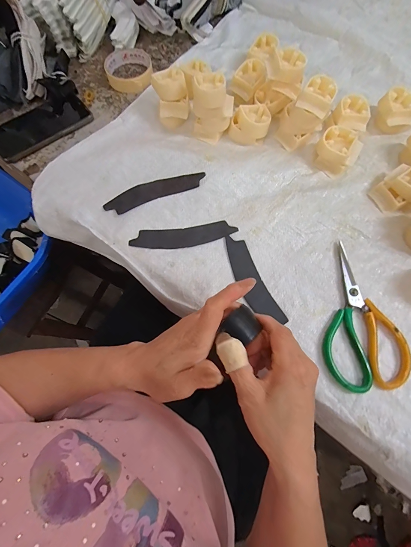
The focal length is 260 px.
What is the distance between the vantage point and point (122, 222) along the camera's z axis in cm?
38.1

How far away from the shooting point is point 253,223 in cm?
38.4

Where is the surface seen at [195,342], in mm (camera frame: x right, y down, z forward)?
(-9, 61, 223)

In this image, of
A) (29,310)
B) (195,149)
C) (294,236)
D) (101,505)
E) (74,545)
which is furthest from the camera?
(29,310)

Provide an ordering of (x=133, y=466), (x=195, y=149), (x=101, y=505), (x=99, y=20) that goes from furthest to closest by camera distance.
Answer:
1. (x=99, y=20)
2. (x=195, y=149)
3. (x=133, y=466)
4. (x=101, y=505)

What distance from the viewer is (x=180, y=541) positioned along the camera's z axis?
20.2 centimetres

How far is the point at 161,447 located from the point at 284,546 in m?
0.134

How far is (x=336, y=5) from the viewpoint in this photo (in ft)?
1.782

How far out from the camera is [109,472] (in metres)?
0.213

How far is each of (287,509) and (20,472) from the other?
0.201 meters

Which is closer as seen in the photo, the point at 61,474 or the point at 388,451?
the point at 61,474

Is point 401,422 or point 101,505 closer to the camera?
point 101,505

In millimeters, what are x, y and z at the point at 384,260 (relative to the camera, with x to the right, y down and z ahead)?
(258, -19, 370)

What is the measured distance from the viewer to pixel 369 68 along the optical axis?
0.475m

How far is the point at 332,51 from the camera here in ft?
1.635

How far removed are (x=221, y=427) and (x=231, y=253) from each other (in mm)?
265

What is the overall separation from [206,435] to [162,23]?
74.2 cm

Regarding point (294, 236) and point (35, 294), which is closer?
point (294, 236)

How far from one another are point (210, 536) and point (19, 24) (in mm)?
749

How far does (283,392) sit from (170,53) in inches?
24.95

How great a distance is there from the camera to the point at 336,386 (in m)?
0.318

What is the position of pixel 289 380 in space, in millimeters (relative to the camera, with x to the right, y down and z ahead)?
(67, 85, 204)

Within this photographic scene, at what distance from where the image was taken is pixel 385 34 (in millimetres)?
520
